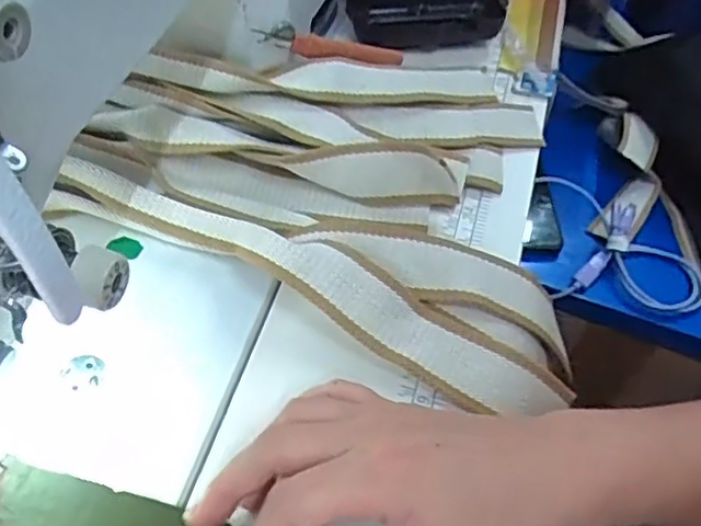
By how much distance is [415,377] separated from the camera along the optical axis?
327 millimetres

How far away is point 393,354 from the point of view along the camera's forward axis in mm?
327

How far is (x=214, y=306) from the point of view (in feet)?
1.198

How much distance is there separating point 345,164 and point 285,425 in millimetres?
169

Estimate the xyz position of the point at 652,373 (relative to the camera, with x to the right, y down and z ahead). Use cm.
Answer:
(25.6, 9.3, 59.1)

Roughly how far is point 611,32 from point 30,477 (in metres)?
0.798

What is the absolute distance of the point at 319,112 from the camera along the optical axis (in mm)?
407

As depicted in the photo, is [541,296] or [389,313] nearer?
[389,313]

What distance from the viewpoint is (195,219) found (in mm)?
366

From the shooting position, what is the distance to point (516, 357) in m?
0.330

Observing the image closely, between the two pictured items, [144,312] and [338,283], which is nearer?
[338,283]

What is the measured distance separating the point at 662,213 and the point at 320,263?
0.419m

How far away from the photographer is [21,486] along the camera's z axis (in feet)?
0.951

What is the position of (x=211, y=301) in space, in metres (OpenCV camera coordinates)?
(-0.075, 0.021, 0.366)

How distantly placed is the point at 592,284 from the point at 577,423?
302mm

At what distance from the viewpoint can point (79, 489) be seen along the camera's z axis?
28.9 centimetres

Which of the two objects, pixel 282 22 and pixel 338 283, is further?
pixel 282 22

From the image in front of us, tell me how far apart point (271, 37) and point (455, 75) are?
134 mm

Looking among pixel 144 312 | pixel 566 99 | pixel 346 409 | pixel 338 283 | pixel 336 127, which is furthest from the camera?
pixel 566 99

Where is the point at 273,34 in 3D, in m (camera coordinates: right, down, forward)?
(-0.046, -0.136, 0.404)

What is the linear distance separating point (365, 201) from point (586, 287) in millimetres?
256

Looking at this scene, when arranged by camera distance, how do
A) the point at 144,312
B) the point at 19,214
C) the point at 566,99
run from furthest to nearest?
the point at 566,99 → the point at 144,312 → the point at 19,214

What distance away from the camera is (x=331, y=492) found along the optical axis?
0.787ft
